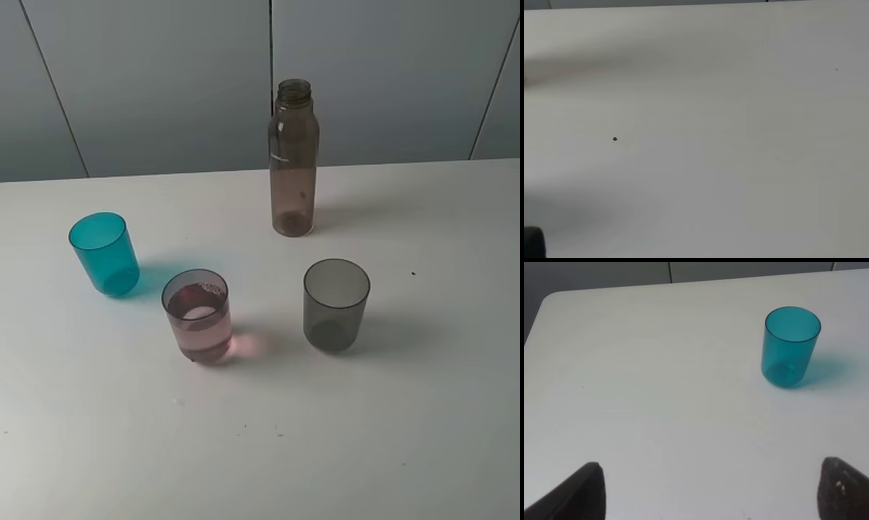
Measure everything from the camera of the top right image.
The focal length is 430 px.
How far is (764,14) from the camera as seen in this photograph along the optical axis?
64.8 centimetres

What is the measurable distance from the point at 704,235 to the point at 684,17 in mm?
372

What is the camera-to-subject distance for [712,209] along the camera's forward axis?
40.4 centimetres

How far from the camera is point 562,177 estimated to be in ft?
1.433

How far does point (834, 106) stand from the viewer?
0.507 meters

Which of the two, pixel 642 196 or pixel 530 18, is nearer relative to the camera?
pixel 642 196

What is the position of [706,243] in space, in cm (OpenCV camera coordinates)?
(0.8, 10.1, 37.9)

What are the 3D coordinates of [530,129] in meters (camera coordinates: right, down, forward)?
(-0.186, 0.001, 0.490)

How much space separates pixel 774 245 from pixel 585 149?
222 millimetres

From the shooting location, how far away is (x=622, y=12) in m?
0.658

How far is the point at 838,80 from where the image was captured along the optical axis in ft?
1.779

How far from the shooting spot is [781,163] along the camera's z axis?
445 mm

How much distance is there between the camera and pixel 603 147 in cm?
46.6

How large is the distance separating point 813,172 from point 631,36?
0.325 m

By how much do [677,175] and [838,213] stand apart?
15.6 centimetres

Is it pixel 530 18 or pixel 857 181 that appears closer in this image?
pixel 857 181

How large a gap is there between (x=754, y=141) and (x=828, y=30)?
0.248 m

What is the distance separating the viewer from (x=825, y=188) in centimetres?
42.0

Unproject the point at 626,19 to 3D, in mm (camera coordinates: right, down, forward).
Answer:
(-103, -161, 643)

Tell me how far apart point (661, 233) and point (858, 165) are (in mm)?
210

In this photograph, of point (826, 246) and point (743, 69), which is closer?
point (826, 246)
